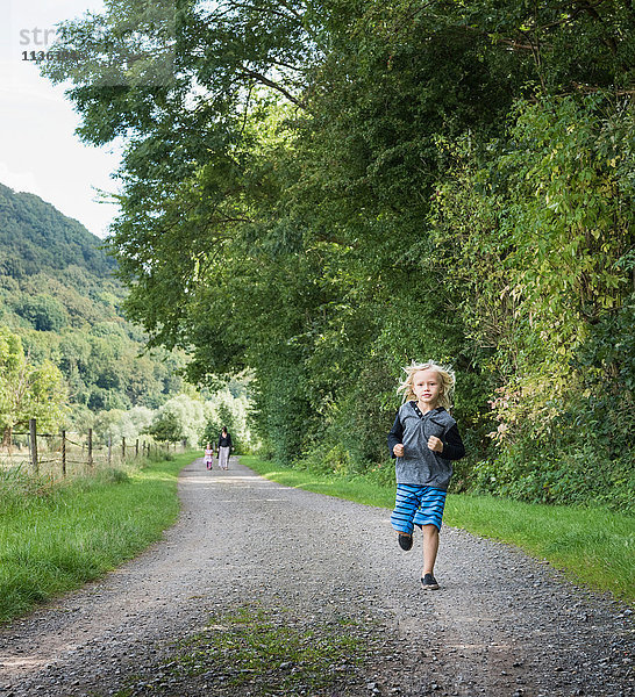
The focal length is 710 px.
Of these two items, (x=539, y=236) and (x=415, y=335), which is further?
(x=415, y=335)

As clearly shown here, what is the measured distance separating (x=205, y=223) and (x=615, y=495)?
1649 centimetres

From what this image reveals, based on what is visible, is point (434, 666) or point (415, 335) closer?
point (434, 666)

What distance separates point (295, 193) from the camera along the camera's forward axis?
1714 centimetres

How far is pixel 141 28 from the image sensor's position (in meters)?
18.2

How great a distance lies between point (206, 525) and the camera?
11766 millimetres

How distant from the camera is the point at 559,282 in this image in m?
10.1

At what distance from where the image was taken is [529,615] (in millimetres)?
5027

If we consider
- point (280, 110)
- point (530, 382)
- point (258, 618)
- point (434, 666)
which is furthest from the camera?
point (280, 110)

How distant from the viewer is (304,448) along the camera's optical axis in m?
32.4

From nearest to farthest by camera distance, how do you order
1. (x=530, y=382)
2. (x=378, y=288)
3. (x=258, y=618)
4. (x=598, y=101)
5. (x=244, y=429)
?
(x=258, y=618)
(x=598, y=101)
(x=530, y=382)
(x=378, y=288)
(x=244, y=429)

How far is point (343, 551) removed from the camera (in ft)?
27.5

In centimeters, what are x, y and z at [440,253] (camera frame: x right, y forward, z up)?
(244, 1405, 188)

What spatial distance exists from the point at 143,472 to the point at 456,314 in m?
17.0

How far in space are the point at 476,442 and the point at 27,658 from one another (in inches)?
523

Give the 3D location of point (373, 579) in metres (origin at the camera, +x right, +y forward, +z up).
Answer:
(0.52, 6.55, -2.14)

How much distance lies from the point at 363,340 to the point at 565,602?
1792 centimetres

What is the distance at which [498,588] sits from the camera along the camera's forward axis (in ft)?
19.6

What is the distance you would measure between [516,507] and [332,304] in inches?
553

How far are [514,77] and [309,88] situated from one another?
5.42 meters

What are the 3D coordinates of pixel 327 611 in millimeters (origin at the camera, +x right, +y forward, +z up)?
(73, 5254, -1956)

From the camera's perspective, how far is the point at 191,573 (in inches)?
278

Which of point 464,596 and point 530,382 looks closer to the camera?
point 464,596
